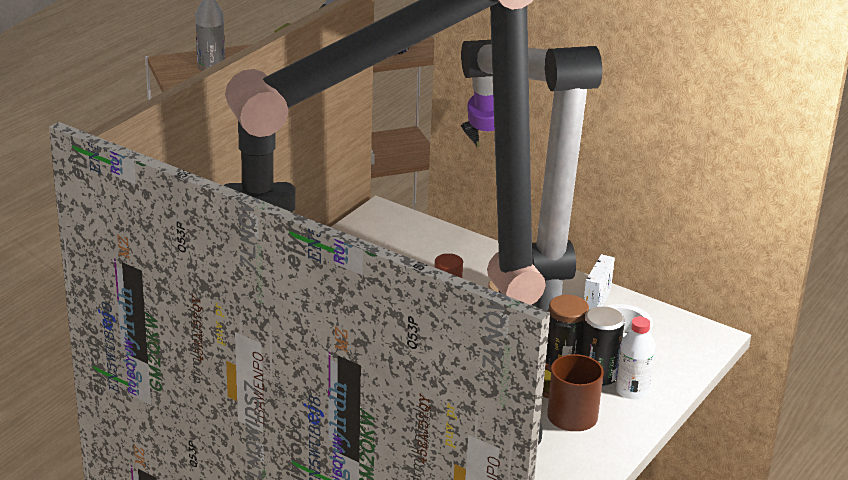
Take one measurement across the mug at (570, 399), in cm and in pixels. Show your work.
Physical span ≈ 12.3 cm
Opposite edges: (568, 430), (575, 354)
Span in pixels = √((575 - 568)² + (430 - 354)²) = 76 px
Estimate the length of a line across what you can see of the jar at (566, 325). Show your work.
Physical span ≈ 9.9 cm
Opposite edges: (566, 354), (568, 295)
Span in pixels = √((568 - 566)² + (354 - 295)²) = 59 px
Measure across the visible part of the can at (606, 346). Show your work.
Physical span ≈ 6.2 cm
Opposite edges: (582, 343), (620, 348)
Span in pixels = √((620 - 582)² + (348 - 343)²) = 38 px
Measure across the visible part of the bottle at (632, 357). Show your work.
Physical span ≈ 5.2 cm
Opposite edges: (620, 356), (652, 360)
Span in pixels = √((652 - 620)² + (360 - 356)²) = 32 px
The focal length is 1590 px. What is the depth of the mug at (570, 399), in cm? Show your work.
Depth = focal length · physical span / span in pixels = 1590 · 12.3 / 76 = 257.3 cm
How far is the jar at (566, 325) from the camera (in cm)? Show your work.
Depth = focal length · physical span / span in pixels = 1590 · 9.9 / 59 = 266.8 cm
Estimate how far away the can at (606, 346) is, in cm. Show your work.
Depth = focal length · physical span / span in pixels = 1590 · 6.2 / 38 = 259.4 cm
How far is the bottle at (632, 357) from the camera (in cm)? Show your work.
Depth = focal length · physical span / span in pixels = 1590 · 5.2 / 32 = 258.4 cm
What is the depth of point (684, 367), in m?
2.713
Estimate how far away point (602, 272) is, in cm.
282.1
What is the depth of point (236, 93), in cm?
222.5
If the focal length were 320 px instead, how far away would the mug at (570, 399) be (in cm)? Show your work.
Depth = focal length · physical span / span in pixels = 320 · 12.3 / 76 = 51.8 cm
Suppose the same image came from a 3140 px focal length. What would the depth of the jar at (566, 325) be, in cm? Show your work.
Depth = focal length · physical span / span in pixels = 3140 · 9.9 / 59 = 526.9 cm
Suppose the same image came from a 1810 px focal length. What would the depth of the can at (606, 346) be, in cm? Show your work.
Depth = focal length · physical span / span in pixels = 1810 · 6.2 / 38 = 295.3 cm
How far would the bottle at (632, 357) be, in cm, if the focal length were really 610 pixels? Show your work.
Depth = focal length · physical span / span in pixels = 610 · 5.2 / 32 = 99.1 cm
